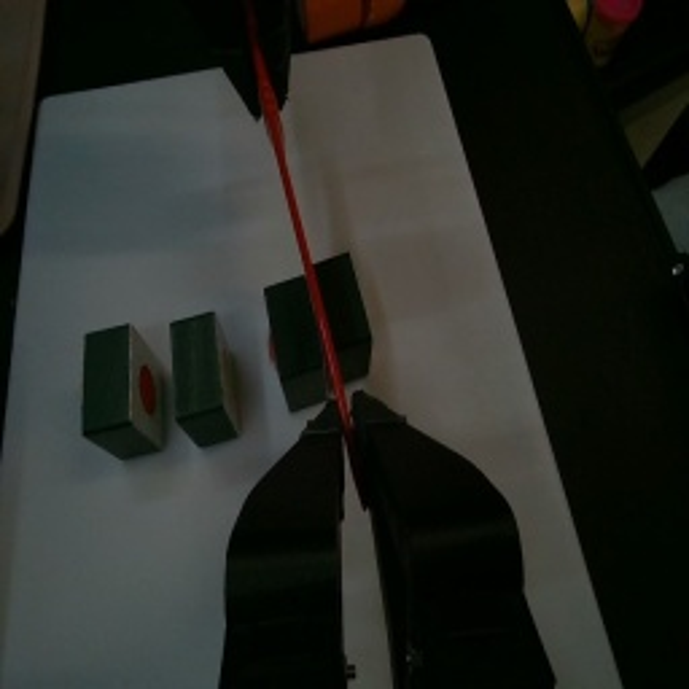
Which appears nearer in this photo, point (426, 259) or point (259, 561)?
point (259, 561)

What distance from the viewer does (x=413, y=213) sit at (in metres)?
0.244

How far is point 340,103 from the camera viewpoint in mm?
275

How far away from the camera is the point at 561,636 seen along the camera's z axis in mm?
172

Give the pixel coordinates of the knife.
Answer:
[313, 289]

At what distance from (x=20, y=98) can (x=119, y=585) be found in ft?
0.859

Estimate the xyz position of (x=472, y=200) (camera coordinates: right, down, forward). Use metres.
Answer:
(0.075, -0.065, 0.247)

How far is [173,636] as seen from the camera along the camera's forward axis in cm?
17.3

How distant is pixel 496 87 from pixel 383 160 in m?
0.094

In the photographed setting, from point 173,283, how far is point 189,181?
5.6 cm

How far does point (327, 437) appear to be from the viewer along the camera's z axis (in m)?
0.107

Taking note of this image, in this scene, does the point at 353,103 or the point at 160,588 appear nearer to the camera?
the point at 160,588

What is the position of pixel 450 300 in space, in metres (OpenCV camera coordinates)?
(0.057, -0.019, 0.225)

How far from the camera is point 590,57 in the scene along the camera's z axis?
0.290 meters

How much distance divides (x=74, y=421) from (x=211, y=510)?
81 mm

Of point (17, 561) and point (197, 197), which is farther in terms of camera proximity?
point (197, 197)

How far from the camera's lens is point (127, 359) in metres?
0.174

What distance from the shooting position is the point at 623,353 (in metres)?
0.214
